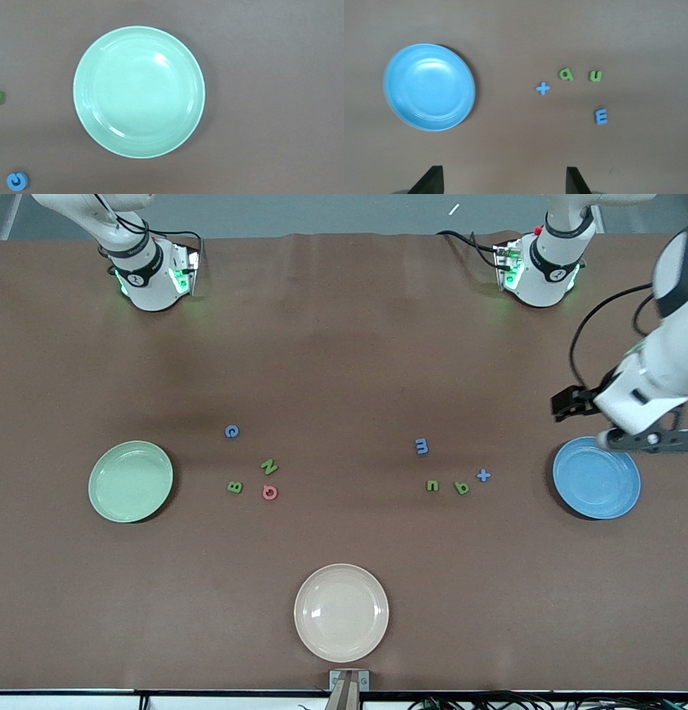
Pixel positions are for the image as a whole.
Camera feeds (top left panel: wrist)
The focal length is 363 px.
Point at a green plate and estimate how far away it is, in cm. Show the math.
Location: (138, 92)
Opposite edges: (73, 92), (205, 92)
Apparent size = 205 - 73 = 132 px
Physical size ~ 19.9 cm
Depth = focal length * physical size / apparent size = 363 * 19.9 / 132 = 54.7 cm
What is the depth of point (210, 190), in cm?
59.9
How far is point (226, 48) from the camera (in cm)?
55.3
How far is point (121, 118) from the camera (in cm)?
57.2
